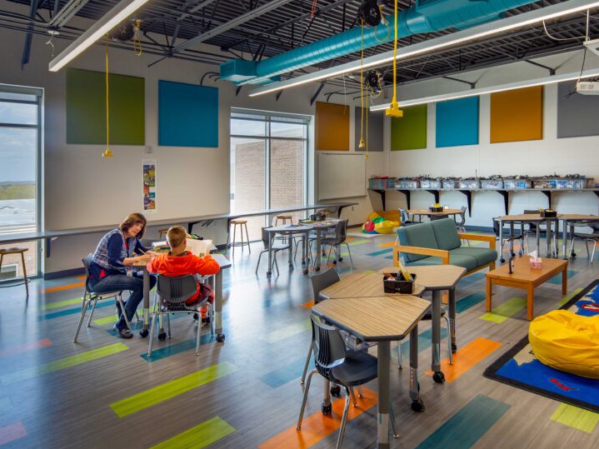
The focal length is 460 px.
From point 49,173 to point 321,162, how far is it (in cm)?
630

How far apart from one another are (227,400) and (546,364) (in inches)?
102

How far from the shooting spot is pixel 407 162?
13.5 metres

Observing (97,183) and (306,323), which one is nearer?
(306,323)

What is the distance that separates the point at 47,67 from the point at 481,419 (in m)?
7.84

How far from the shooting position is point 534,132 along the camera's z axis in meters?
10.6

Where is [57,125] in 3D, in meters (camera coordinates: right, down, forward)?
(-3.80, -1.56, 7.72)

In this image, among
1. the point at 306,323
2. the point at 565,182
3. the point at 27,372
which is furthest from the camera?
the point at 565,182

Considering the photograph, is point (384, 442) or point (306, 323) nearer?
point (384, 442)

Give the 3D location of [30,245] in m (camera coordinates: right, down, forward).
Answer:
(-4.27, 0.34, 7.81)

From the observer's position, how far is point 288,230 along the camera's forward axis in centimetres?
726

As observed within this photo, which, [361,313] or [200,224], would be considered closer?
[361,313]

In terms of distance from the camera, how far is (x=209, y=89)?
967 centimetres

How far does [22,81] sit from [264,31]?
3965 mm

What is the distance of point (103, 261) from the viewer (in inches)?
191

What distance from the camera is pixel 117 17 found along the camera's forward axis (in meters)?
4.64

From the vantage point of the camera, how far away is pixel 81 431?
3095mm

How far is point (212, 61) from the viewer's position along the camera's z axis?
31.1 feet

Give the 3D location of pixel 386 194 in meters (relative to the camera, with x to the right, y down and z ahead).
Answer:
(2.71, -0.91, 14.00)

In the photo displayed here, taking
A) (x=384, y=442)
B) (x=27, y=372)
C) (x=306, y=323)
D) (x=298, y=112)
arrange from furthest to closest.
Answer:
(x=298, y=112)
(x=306, y=323)
(x=27, y=372)
(x=384, y=442)

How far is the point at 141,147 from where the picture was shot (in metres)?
8.71

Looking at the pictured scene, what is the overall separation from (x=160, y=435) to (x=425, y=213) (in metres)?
7.33

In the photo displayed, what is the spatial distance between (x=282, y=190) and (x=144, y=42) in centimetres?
453
